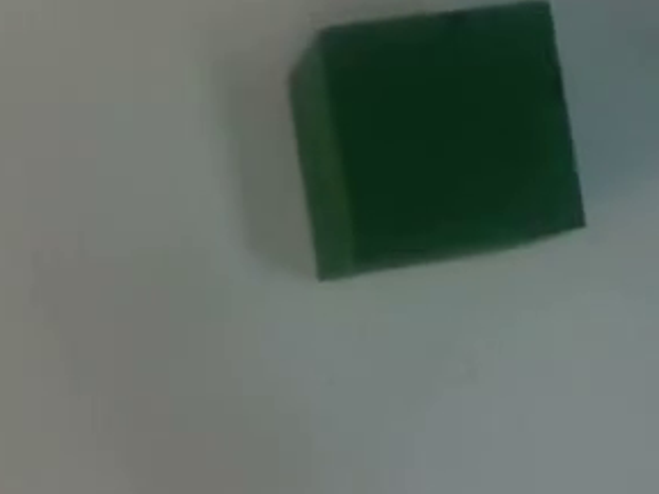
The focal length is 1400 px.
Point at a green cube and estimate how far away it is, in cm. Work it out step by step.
Location: (433, 133)
Edge pixels: (300, 158), (566, 114)
Apparent size = √((566 − 300)² + (158 − 114)²) = 270 px
Physical size ≈ 6.0 cm
Distance from the camera = focal length × physical size ÷ apparent size = 1400 × 6.0 ÷ 270 = 31.1 cm
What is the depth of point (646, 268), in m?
0.34
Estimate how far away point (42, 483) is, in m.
0.30
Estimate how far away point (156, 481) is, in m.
0.31
